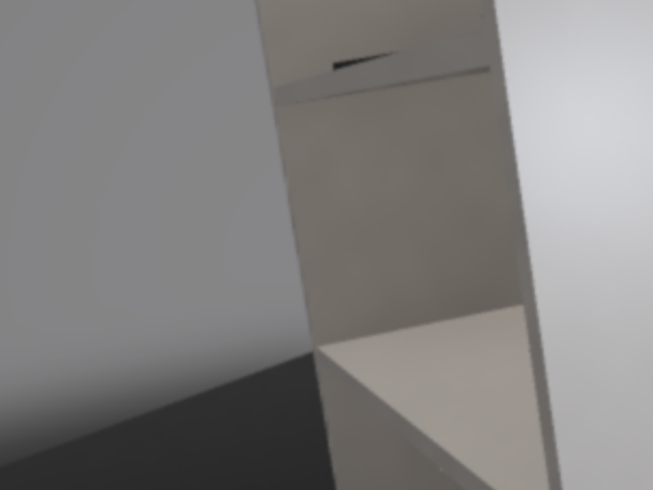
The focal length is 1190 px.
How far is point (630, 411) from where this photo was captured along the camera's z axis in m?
0.30

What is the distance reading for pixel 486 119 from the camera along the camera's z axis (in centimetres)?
62.0

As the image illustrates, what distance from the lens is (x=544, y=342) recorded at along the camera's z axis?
0.961 ft

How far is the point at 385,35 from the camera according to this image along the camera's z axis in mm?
605
